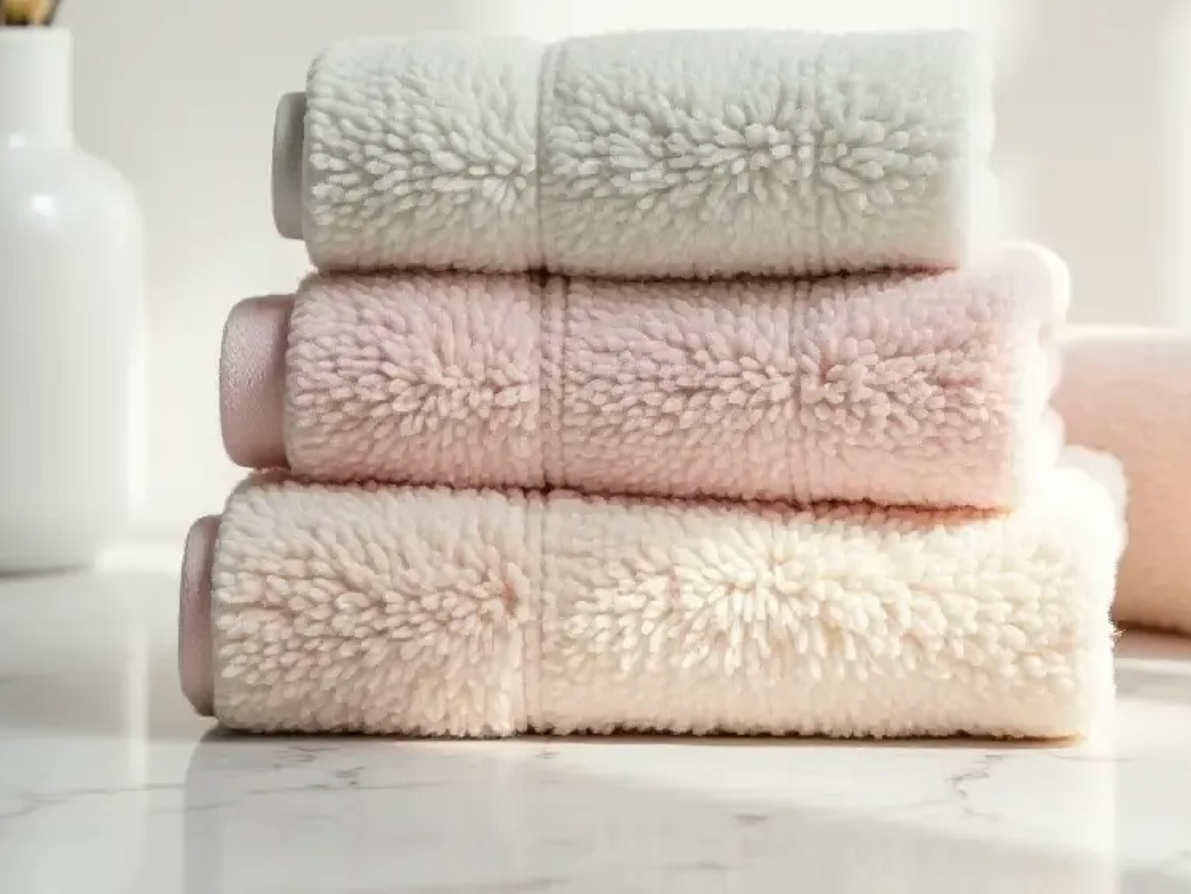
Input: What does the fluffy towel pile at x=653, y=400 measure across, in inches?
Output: 10.1 inches
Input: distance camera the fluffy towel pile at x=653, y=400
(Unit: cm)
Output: 113.4 centimetres
